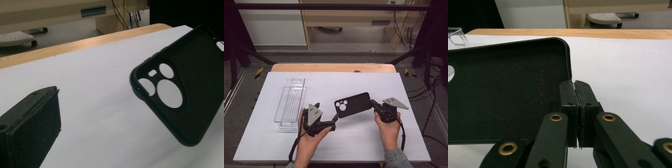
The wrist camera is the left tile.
### Tell me the distance between the camera and the black phone case at (187, 89). Reply in plain English.
It's 18 cm away.

### Which of the two, the spot at (87, 136) or the spot at (214, 67), is further from the camera? Reply in plain English.
The spot at (87, 136) is farther.

### how far behind the spot at (115, 74), depth-wise, is the spot at (79, 50)? Reply in plain English.
My estimate is 8 cm.

### If I'm looking through this camera, how far away is the spot at (63, 96)? Reply in plain English.
The spot at (63, 96) sits about 32 cm away.

### Depth reading at the spot at (150, 88)? Reply in plain English.
That's 33 cm.

### What's the z-distance of the spot at (88, 24) from the camera? Reply in plain English.
Looks like 227 cm.

### Could you work out the distance between the spot at (63, 96) and the black phone case at (187, 89)? Reply in plain English.
It comes to 21 cm.

